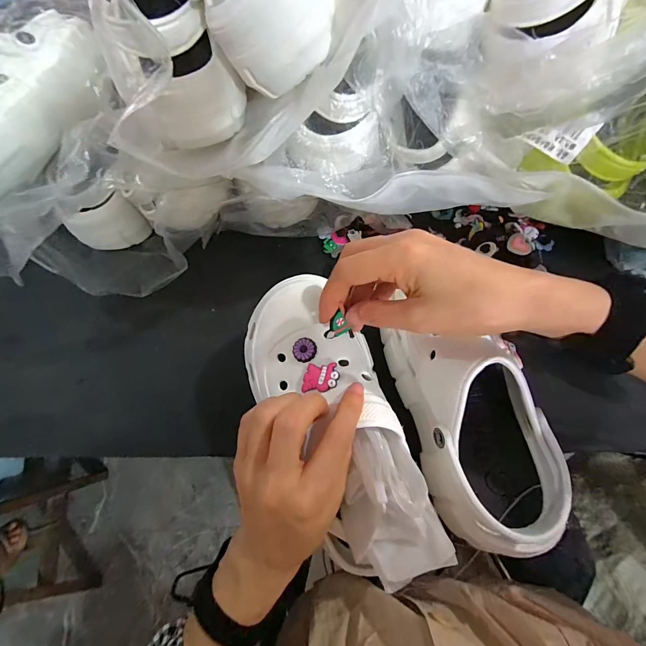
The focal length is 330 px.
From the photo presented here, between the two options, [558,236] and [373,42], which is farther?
[558,236]

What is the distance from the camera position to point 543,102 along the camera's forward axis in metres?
0.26

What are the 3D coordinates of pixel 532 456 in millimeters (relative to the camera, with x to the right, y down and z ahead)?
(171, 109, 271)

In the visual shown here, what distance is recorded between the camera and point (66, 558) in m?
0.85

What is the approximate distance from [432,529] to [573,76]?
0.33m

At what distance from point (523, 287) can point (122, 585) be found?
1258 millimetres

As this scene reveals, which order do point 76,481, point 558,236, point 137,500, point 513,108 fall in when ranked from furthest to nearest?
1. point 137,500
2. point 76,481
3. point 558,236
4. point 513,108

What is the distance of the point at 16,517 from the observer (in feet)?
2.61

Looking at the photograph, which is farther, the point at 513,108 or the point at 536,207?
the point at 536,207

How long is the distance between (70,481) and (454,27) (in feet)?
4.09

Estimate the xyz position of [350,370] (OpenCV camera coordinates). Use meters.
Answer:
(0.021, 0.036, 0.255)

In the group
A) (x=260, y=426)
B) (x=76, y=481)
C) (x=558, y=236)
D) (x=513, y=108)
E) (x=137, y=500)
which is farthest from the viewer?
(x=137, y=500)

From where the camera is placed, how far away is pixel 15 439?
0.79 metres

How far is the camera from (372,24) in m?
0.22

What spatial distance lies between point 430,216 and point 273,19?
0.30 m

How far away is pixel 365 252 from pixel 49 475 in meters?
1.11

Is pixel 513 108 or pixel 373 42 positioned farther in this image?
pixel 513 108

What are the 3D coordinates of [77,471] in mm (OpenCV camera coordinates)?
(-704, 425, 954)

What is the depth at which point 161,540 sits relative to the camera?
93.4 cm

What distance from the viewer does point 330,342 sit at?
0.27m

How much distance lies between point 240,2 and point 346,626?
0.45 meters

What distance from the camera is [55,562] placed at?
81.6 cm

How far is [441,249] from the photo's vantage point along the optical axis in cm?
20.3
